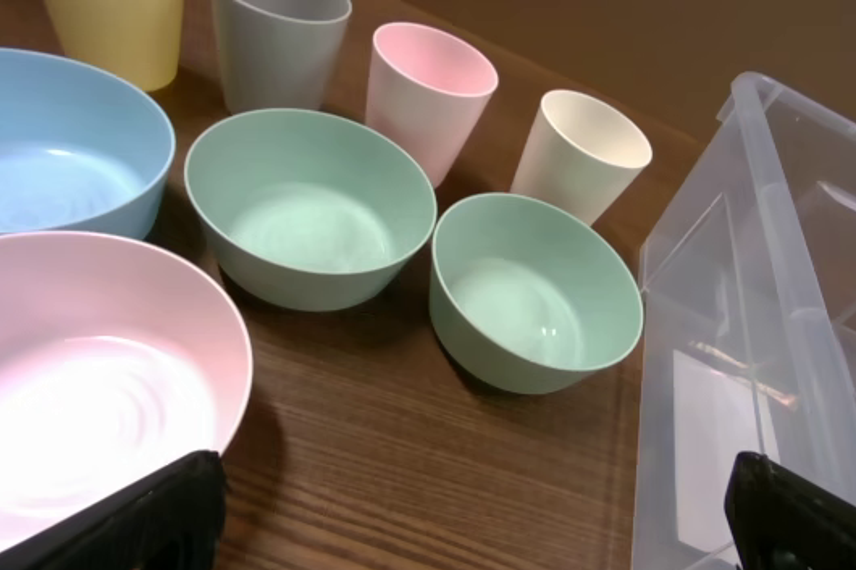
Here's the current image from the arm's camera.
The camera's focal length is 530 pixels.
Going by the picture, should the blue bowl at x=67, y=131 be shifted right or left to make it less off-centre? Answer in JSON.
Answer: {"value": "right"}
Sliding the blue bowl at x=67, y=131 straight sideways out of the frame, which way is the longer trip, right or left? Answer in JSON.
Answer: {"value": "right"}
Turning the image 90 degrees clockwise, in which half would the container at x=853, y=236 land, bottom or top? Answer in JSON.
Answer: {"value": "bottom"}
